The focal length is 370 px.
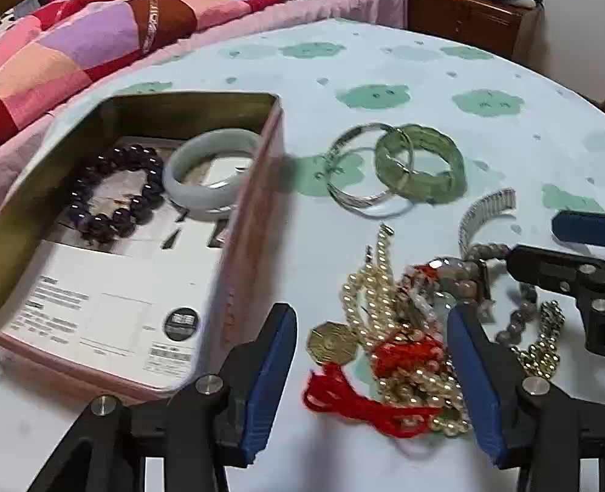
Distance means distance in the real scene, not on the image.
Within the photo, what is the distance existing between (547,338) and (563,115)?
0.245m

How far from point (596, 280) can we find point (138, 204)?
23.8 centimetres

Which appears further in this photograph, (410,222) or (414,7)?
(414,7)

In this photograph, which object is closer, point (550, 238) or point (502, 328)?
point (502, 328)

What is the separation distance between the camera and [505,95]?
0.299 metres

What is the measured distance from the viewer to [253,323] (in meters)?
0.175

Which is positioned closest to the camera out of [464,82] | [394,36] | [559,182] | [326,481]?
[326,481]

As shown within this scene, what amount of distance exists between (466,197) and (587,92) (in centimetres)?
182.0

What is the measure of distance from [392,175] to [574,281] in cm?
13.3

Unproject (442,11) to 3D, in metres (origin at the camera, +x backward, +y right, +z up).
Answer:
(-1.274, 0.557, 0.993)

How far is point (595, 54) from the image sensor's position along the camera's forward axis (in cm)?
117.5

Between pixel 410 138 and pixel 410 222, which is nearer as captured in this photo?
pixel 410 222

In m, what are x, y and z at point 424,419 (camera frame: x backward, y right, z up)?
(-0.129, 0.044, -0.068)

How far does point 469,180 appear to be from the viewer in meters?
0.232

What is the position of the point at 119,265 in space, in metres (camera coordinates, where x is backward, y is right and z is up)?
(-0.195, -0.105, -0.012)

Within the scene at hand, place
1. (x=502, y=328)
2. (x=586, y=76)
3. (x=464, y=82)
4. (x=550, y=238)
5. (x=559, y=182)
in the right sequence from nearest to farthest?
(x=502, y=328), (x=550, y=238), (x=559, y=182), (x=464, y=82), (x=586, y=76)

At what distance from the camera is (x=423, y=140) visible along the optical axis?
0.253m

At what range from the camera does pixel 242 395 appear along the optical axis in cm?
7.9

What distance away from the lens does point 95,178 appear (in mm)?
242

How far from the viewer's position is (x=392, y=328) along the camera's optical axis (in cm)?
16.0

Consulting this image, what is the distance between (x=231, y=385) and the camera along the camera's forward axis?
0.082m

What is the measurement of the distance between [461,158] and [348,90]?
13.5 centimetres

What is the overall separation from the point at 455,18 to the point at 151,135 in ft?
4.920
